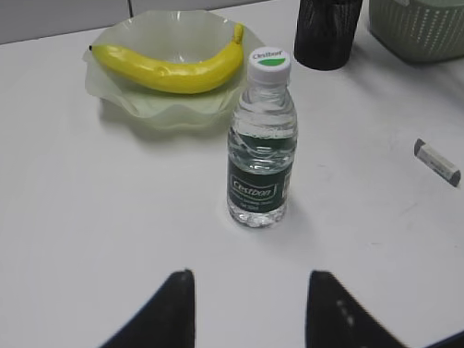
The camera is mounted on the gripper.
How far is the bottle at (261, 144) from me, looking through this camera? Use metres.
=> roughly 0.355 metres
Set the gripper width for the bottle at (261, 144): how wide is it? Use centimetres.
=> roughly 5.6 centimetres
